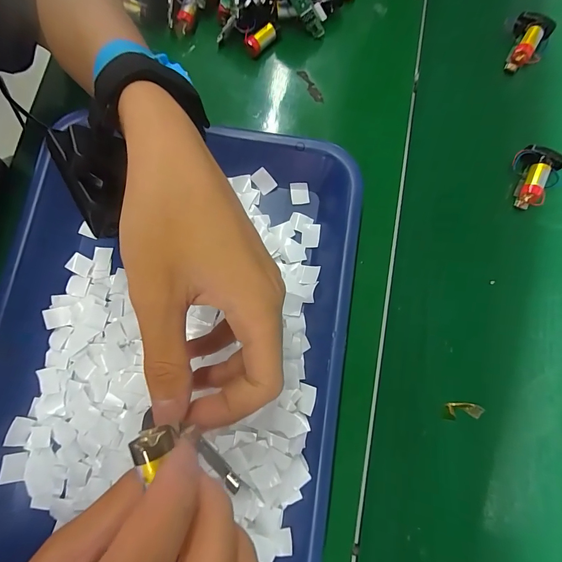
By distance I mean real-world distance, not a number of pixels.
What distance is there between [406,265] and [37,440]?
320mm

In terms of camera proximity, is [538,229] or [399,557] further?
[538,229]

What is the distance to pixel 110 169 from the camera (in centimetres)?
19.1

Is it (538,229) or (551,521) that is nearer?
(551,521)

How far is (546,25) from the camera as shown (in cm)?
31.4

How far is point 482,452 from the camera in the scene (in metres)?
0.26

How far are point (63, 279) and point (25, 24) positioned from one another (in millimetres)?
178

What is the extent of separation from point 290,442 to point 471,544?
156mm

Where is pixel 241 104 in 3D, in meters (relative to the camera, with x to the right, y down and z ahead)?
(-0.037, -0.164, 0.322)

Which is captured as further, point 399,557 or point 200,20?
point 200,20

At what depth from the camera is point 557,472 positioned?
0.26m

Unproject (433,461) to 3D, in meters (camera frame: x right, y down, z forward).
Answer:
(0.116, 0.139, 0.261)

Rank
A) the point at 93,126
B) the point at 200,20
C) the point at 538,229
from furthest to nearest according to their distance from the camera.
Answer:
the point at 200,20 > the point at 538,229 > the point at 93,126

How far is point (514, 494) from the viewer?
257 mm

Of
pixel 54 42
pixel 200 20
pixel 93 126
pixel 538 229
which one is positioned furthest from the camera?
pixel 200 20

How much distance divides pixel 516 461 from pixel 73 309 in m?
0.36

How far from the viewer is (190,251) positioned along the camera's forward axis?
5.81 inches

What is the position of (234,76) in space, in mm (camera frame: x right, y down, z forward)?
(-45, -195, 331)

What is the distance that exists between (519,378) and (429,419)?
0.258ft

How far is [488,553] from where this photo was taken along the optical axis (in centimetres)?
24.8

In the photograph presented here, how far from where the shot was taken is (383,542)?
0.25 metres

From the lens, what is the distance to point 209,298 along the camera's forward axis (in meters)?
0.15

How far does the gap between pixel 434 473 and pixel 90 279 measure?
309 mm
